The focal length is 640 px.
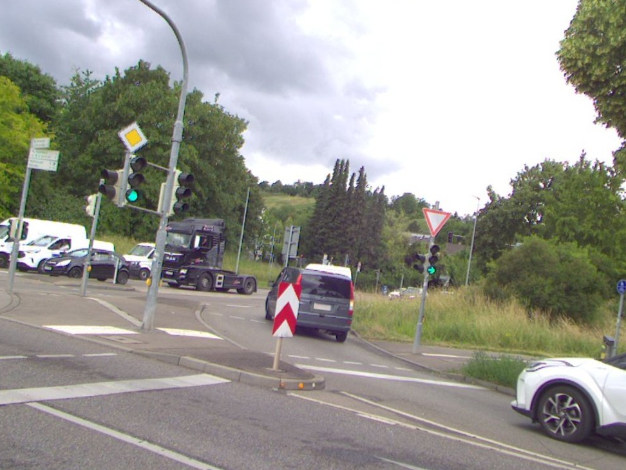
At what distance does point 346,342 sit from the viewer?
704 inches

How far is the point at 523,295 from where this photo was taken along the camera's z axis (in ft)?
85.2

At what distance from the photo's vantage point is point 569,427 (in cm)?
772

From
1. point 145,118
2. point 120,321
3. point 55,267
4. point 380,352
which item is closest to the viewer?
point 120,321

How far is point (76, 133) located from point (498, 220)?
42.5 m

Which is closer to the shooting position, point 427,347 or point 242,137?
point 427,347

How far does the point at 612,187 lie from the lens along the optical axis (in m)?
34.5

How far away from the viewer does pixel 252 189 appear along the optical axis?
7342 centimetres

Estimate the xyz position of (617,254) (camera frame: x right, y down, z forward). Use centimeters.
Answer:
(1584, 98, 3262)

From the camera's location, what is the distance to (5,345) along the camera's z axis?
8859mm

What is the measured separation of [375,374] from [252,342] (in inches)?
121

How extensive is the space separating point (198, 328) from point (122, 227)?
4357 cm

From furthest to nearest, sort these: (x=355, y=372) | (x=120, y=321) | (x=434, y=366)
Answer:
(x=434, y=366), (x=120, y=321), (x=355, y=372)

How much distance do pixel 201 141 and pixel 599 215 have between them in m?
40.1

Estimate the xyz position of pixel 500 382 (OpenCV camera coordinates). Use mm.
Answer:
(3932, 2968, 13067)

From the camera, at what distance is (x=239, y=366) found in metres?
8.89

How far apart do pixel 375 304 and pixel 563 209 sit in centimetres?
1526

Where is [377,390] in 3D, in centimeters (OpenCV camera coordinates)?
(101, 232, 975)

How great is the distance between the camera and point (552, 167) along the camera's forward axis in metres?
45.4

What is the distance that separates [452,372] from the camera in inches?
576

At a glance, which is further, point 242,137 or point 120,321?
point 242,137

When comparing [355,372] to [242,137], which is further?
[242,137]

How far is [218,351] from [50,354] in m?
2.90
